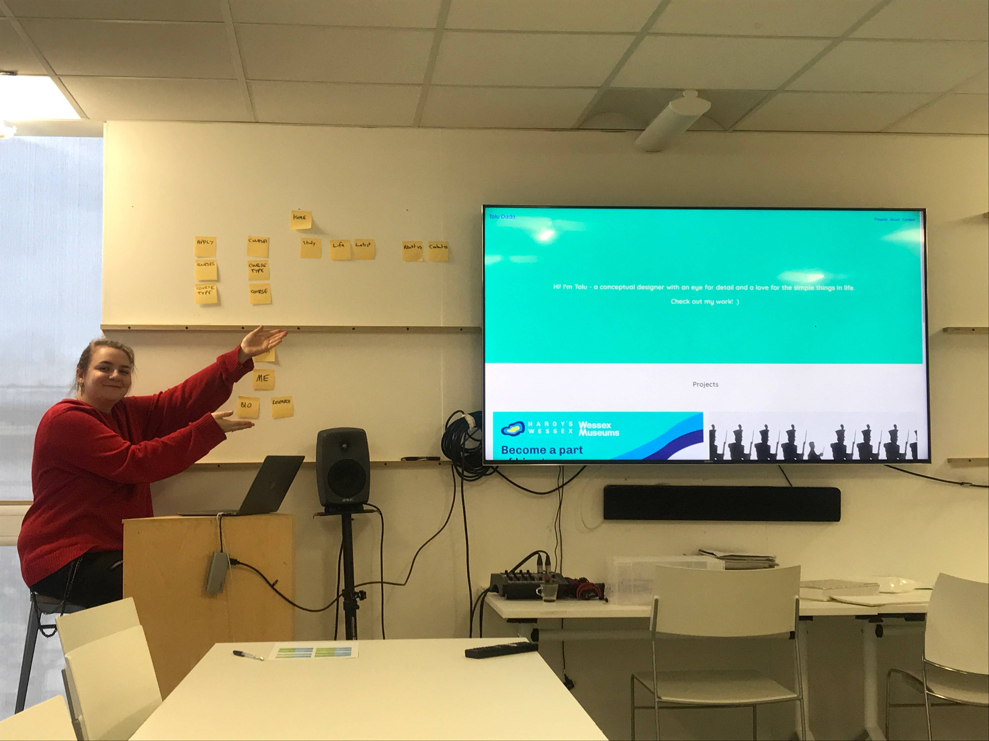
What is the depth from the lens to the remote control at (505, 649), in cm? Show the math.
Edges: (465, 654), (538, 645)
Actual size parallel to the image plane ≈ 19.1 cm
Size in the image = √((538 − 465)² + (654 − 645)²) = 74 px
Focal length ≈ 820 px
Depth = focal length × actual size ÷ size in the image = 820 × 19.1 ÷ 74 = 211.6 cm
